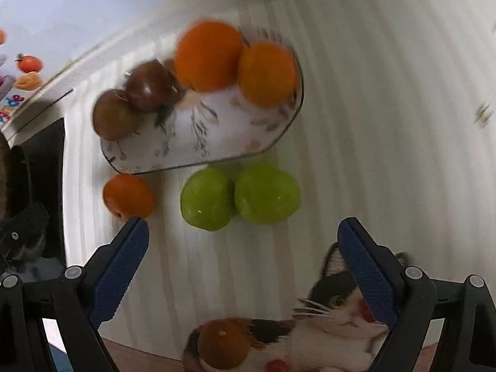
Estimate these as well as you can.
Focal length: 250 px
Question: How much is the width of the green apple @ <267, 196>? I need it in centimetres. Digits only.
Answer: 5.6

Question: Tell me which of the green apple @ <267, 196> and the leaf-patterned white ceramic plate @ <217, 125> is more distant from the lens.
Answer: leaf-patterned white ceramic plate

